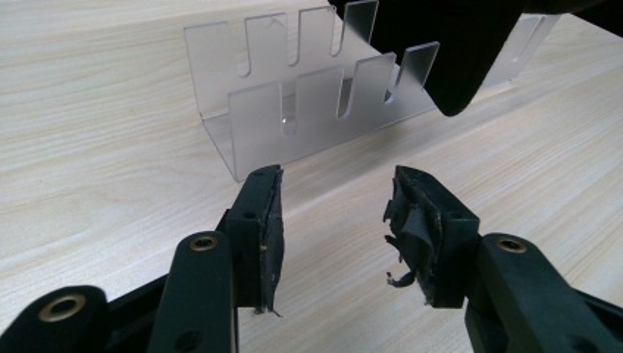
lens-to-spot at (272, 281) distance: 8.4 centimetres
foreground pick, the spot at (448, 163) vs the spot at (506, 318): the spot at (506, 318)
estimated 3D distance, the spot at (523, 205) to the spot at (21, 237): 31.3 centimetres
distance the spot at (272, 281) to the spot at (582, 199): 25.9 centimetres
viewer distance to the spot at (231, 109): 15.5 centimetres
the spot at (21, 237) distance to camera: 17.0 centimetres
the spot at (231, 109) / the spot at (506, 318) distance: 13.7 centimetres
depth of the spot at (523, 205): 22.6 centimetres
